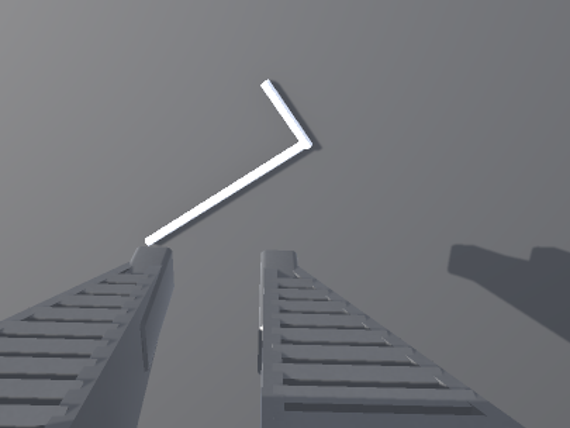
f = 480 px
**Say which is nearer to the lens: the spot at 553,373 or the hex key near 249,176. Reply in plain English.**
The spot at 553,373 and the hex key near 249,176 differ in depth, and the closer of them is the hex key near 249,176.

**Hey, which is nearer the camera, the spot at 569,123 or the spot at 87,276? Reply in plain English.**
From the camera's viewpoint, the closer of the spot at 569,123 and the spot at 87,276 is the spot at 569,123.

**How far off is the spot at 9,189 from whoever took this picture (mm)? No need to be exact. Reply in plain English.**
The spot at 9,189 sits 162 millimetres from the camera.

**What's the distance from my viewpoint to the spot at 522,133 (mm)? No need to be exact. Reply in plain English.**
The range from the camera to the spot at 522,133 is 155 millimetres.

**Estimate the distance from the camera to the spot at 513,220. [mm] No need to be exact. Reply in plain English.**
The spot at 513,220 is at a depth of 170 millimetres.

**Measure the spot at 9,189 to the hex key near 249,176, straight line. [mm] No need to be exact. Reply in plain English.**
Straight-line distance, the spot at 9,189 to the hex key near 249,176: 84 millimetres.

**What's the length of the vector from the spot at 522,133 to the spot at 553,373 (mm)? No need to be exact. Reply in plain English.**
The distance separating the spot at 522,133 and the spot at 553,373 is roughly 110 millimetres.

